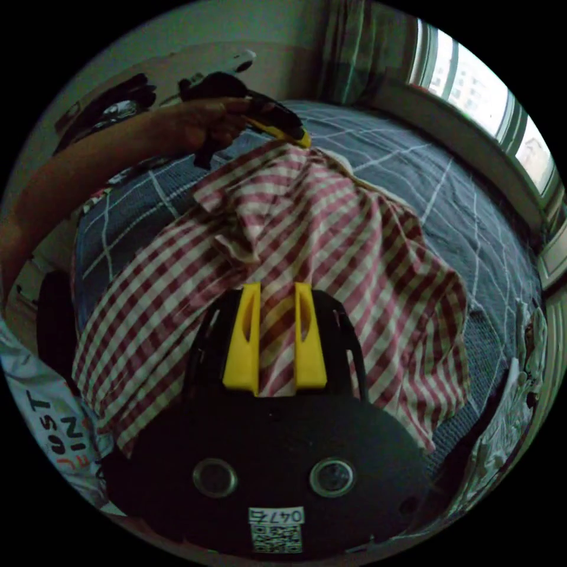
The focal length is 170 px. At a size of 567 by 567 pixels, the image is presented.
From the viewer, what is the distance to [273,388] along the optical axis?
0.440 feet

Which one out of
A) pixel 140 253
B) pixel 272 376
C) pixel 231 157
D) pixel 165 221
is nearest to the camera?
pixel 272 376

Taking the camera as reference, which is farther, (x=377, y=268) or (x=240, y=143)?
(x=240, y=143)

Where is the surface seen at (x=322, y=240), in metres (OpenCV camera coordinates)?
(0.045, -0.057, 0.194)

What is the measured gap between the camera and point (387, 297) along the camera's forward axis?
7.16 inches

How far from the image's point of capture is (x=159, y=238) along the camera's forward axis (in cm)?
18.4

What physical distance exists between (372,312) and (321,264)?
8.0 cm

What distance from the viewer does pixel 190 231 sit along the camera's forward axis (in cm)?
19.7

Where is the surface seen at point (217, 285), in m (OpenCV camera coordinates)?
(-0.076, -0.002, 0.179)

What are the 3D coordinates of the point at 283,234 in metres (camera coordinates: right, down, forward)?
(-0.002, -0.066, 0.201)

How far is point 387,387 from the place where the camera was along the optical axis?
0.453 ft

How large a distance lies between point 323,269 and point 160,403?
0.24 m

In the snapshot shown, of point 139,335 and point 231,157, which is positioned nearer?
point 139,335

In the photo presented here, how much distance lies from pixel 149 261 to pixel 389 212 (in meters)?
0.34

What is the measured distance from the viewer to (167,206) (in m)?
0.24

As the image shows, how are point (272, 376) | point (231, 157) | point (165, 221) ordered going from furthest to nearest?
point (231, 157), point (165, 221), point (272, 376)

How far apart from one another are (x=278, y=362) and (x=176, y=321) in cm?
11.9

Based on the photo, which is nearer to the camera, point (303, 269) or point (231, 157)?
point (303, 269)

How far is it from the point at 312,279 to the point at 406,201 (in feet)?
1.00

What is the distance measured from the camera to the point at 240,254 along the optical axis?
18.4 cm

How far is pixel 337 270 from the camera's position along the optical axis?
0.587ft

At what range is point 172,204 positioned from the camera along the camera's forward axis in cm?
23.7

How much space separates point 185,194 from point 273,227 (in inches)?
7.79
